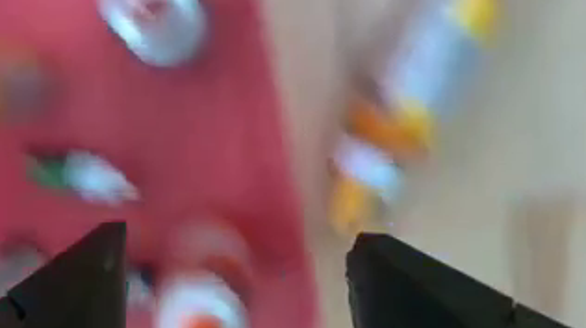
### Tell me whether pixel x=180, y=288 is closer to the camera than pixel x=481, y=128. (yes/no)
Yes

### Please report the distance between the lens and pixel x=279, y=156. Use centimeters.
It's 29.0 centimetres away.

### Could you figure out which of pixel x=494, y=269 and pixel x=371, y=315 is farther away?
Pixel x=494, y=269, it's more distant.

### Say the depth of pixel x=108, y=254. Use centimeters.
8.6 centimetres, roughly.

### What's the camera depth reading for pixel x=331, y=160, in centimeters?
Around 29.2 centimetres.

